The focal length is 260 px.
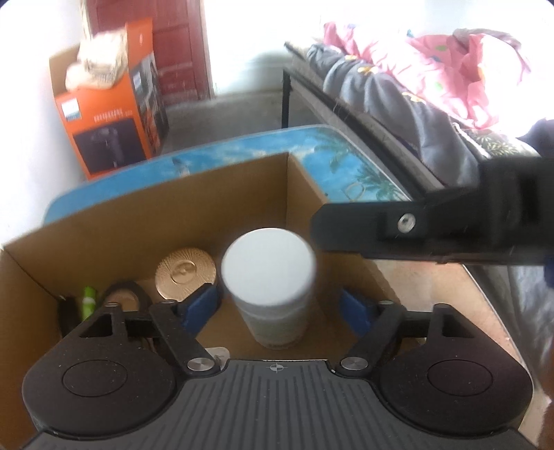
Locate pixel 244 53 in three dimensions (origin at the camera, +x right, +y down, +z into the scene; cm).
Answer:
(-23.3, -123.6, 152.5)

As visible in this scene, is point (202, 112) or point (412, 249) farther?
point (202, 112)

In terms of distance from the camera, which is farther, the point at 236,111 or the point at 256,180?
the point at 236,111

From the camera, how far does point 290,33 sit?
1461 millimetres

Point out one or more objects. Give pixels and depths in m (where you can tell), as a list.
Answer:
- gold-lidded jar (185,273): 0.212 m
- open cardboard box (103,222): 0.187 m
- orange appliance carton (107,104): 0.850 m
- white-lidded jar (268,267)

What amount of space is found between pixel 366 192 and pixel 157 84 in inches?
54.42

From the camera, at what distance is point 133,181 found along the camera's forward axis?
37.2cm

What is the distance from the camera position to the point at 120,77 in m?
0.782

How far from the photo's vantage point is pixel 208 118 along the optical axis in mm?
1499

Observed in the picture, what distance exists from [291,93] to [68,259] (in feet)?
4.580

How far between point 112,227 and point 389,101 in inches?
21.45

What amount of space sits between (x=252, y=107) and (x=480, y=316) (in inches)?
66.71

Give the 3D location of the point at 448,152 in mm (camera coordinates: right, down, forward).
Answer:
(279, -125, 345)

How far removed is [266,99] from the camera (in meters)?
1.680

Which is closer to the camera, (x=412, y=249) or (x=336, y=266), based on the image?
(x=412, y=249)

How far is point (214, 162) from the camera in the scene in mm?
394

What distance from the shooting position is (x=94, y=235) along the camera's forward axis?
0.626 ft

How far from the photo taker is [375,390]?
0.051 meters
